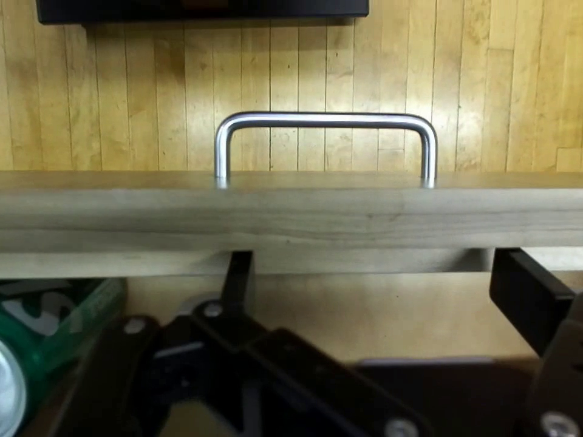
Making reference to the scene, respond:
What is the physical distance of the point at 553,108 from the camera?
3.177ft

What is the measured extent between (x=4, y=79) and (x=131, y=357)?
997 mm

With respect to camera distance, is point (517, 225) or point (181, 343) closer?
point (181, 343)

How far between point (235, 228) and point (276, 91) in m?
0.814

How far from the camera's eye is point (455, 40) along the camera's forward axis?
3.057ft

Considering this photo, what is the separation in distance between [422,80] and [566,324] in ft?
3.023

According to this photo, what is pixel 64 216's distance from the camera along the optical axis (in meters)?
0.144

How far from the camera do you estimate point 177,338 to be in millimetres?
108

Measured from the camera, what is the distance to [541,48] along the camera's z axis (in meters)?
0.949

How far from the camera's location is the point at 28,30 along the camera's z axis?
869 millimetres

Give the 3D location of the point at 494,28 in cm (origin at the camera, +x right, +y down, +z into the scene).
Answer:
(43.0, -40.2, 93.5)

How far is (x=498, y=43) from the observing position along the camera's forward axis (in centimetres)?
94.0

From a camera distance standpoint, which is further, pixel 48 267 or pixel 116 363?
pixel 48 267

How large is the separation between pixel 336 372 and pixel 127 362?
0.044m

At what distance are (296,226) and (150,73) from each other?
33.58 inches

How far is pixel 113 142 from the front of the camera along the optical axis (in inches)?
35.79

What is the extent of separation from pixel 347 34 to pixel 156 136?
44.8 centimetres

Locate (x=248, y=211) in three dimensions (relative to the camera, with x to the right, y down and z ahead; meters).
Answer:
(-0.014, -0.002, 0.147)

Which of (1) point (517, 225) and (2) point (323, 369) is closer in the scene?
(2) point (323, 369)

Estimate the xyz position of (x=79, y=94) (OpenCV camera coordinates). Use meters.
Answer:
(-0.427, -0.251, 0.892)

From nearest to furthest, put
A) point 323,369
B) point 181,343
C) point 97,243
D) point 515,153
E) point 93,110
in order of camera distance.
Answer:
1. point 323,369
2. point 181,343
3. point 97,243
4. point 93,110
5. point 515,153

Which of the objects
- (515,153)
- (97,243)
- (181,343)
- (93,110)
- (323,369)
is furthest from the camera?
(515,153)

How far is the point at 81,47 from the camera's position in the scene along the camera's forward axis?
0.880 metres
